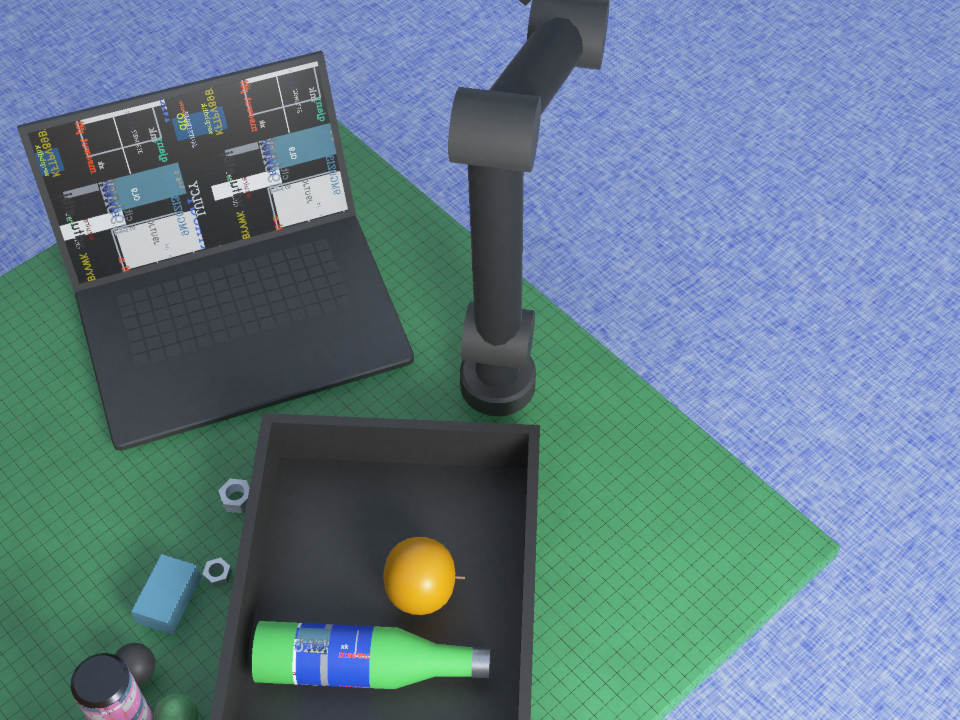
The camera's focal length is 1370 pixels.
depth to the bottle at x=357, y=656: 1.33 m
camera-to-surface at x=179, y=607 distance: 1.41 m
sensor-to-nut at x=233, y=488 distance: 1.50 m
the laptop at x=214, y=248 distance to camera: 1.69 m
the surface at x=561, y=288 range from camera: 2.50 m
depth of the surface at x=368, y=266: 1.68 m
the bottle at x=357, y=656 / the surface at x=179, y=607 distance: 0.21 m
